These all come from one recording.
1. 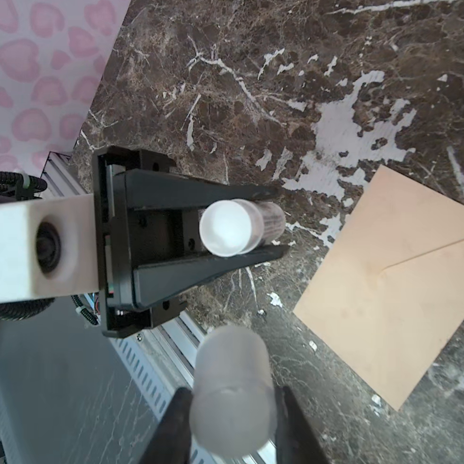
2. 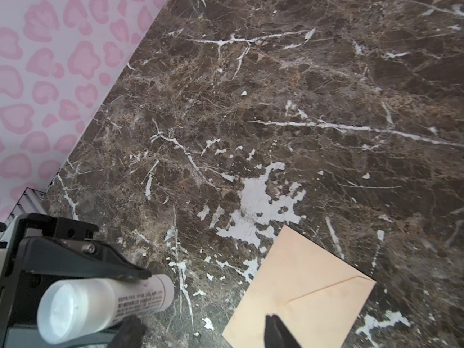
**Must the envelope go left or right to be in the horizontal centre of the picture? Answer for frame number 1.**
Left.

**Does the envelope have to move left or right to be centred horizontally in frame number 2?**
Left.

